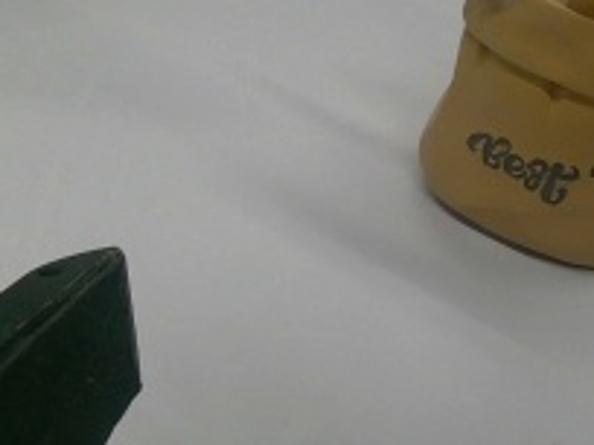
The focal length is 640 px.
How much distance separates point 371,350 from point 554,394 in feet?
0.164

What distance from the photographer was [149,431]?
15.4 cm

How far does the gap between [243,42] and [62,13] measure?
86 mm

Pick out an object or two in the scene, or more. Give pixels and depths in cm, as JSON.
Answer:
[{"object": "tan bag-shaped cup", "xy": [580, 129], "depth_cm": 15.6}]

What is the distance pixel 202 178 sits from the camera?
22.4 centimetres

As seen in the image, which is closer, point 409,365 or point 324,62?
point 409,365

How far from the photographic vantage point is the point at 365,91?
26.4cm

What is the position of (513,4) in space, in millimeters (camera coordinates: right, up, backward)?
(54, 54, -154)

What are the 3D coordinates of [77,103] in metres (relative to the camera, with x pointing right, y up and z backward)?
(-0.082, 0.045, -0.257)

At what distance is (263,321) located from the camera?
7.00 inches

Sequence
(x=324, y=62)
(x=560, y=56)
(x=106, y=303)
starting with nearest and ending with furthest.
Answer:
(x=106, y=303), (x=560, y=56), (x=324, y=62)

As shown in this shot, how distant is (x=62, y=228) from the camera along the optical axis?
20.7 centimetres

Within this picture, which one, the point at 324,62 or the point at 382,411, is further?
the point at 324,62

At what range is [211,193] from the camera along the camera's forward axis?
0.218 m

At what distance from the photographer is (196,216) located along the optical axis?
0.688ft

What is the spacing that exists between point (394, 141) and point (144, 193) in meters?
0.092

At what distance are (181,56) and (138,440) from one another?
17.9 cm

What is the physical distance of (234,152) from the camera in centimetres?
23.4
